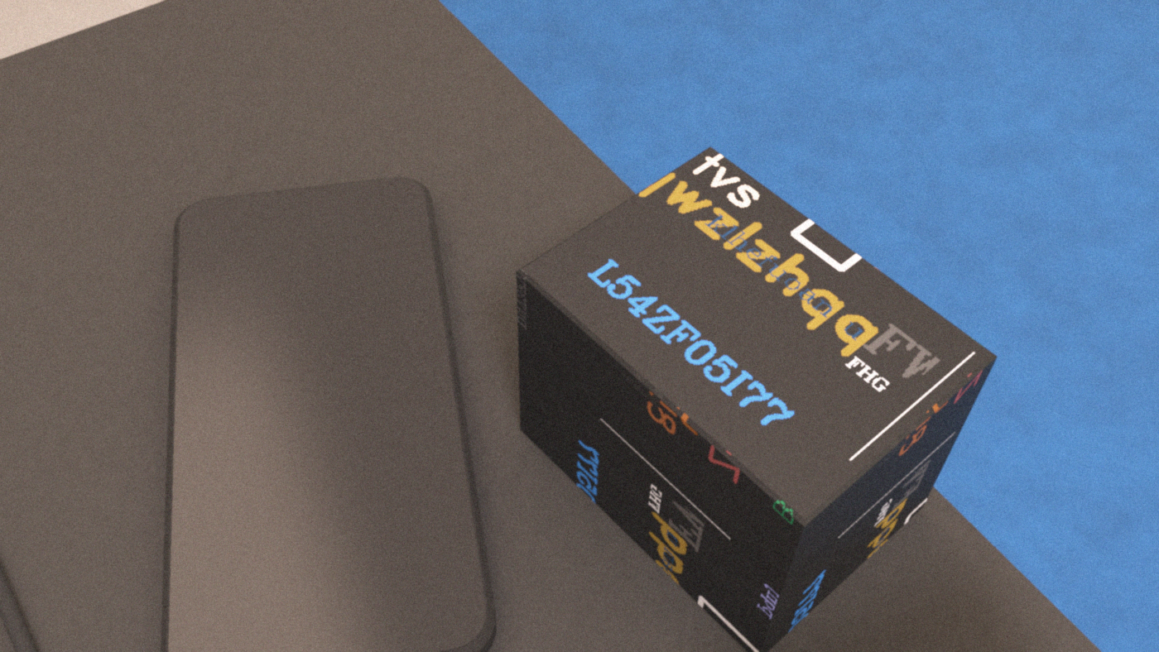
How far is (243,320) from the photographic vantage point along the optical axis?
298 millimetres

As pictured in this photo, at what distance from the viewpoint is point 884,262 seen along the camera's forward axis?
135.5cm

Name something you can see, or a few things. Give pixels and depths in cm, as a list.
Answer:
- box [739, 391]: 22.5 cm

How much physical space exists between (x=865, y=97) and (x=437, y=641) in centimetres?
139.1

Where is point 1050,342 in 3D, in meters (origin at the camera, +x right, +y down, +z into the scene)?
(0.507, 0.018, 1.288)

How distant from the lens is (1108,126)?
4.947 feet

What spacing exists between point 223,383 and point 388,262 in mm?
53

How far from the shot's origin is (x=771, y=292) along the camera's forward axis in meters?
0.240

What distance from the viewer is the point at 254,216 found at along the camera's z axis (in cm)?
32.0

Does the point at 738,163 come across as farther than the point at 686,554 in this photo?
Yes

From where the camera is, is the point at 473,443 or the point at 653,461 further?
the point at 473,443

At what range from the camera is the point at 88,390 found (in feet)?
0.964

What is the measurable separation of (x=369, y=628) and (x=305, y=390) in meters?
0.064

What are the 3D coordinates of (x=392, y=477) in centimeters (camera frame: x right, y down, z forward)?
(-4.2, 3.4, 27.1)

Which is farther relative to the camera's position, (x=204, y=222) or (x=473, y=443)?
(x=204, y=222)

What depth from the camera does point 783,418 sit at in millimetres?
221

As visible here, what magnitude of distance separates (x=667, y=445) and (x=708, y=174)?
0.211 feet

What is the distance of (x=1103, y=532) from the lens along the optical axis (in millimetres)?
1145
